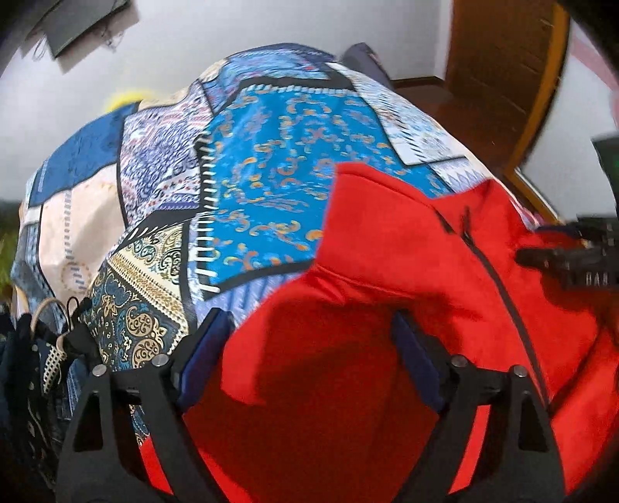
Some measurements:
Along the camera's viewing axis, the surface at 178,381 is 6 cm out.
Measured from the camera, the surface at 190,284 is 12 cm away.
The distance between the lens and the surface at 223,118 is 21 cm.
